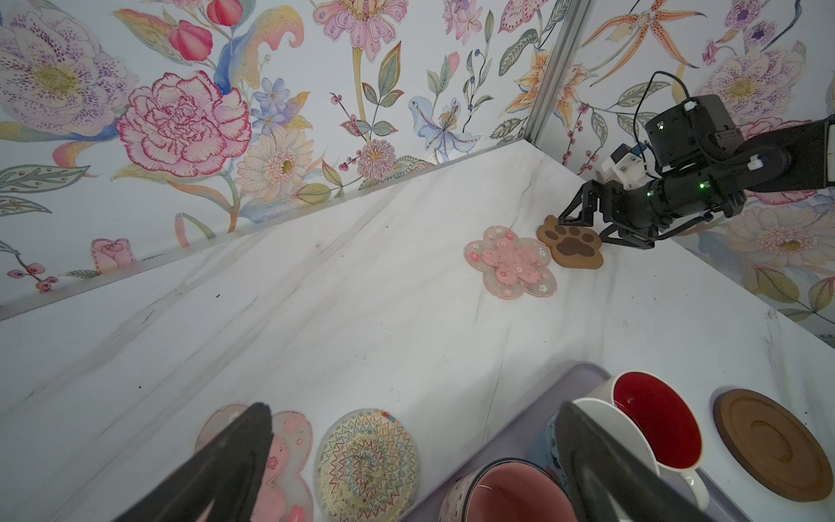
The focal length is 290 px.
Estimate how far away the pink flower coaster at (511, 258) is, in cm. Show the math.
Physical size ≈ 14.4 cm
Opposite edges: (488, 228), (537, 296)
Size in pixels = √((537 − 488)² + (296 − 228)²) = 84 px
Distance from the camera = focal length × physical size ÷ size in pixels = 290 × 14.4 ÷ 84 = 49.7 cm
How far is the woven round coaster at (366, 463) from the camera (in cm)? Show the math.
Physical size ≈ 10.7 cm
Opposite edges: (316, 465), (419, 465)
Size in pixels = 419 − 316 = 103 px
Distance from the camera = focal length × physical size ÷ size in pixels = 290 × 10.7 ÷ 103 = 30.1 cm
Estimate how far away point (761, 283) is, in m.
0.536
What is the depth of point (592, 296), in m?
0.473
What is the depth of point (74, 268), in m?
0.428
